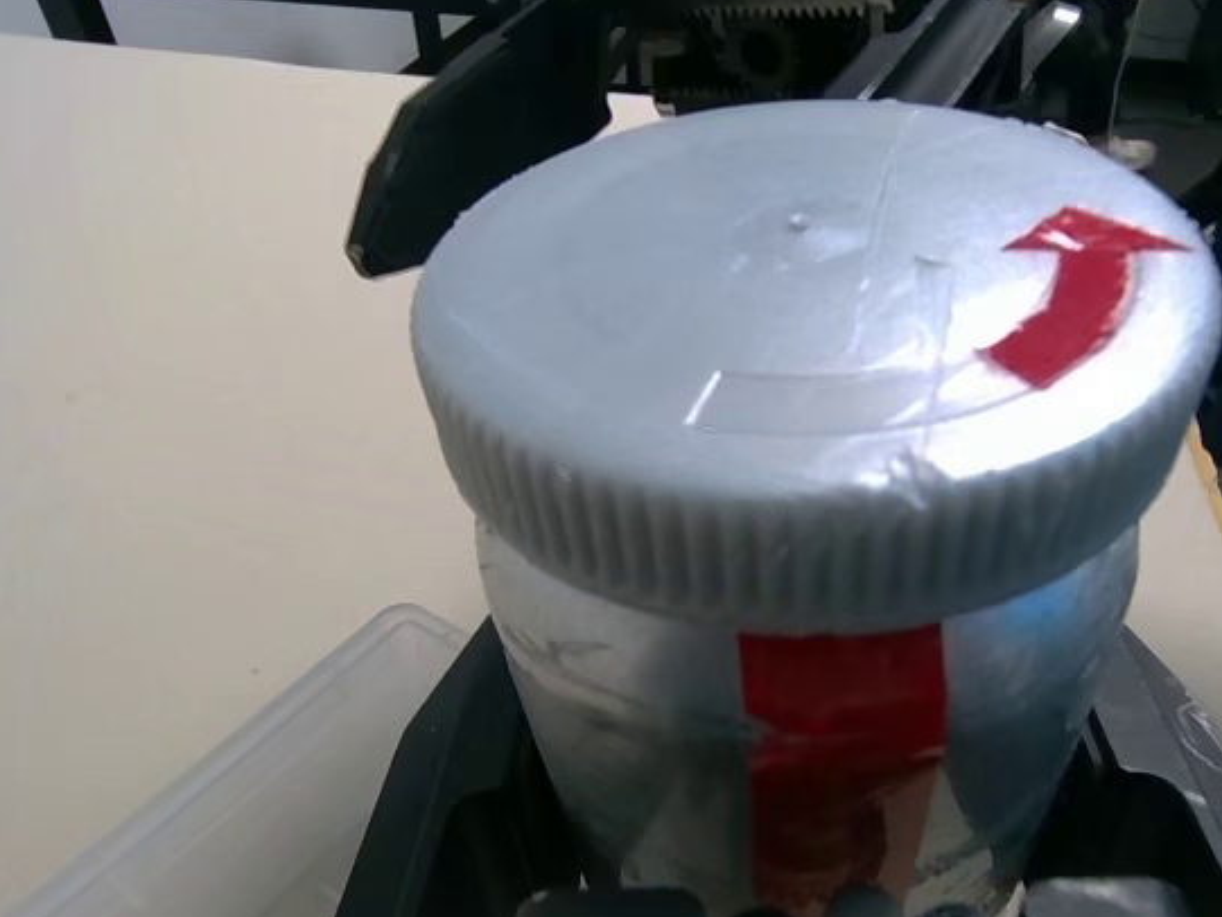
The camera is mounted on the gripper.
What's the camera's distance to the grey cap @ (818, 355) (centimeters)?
It's 6.0cm away.
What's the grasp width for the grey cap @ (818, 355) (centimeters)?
5.5cm, roughly.
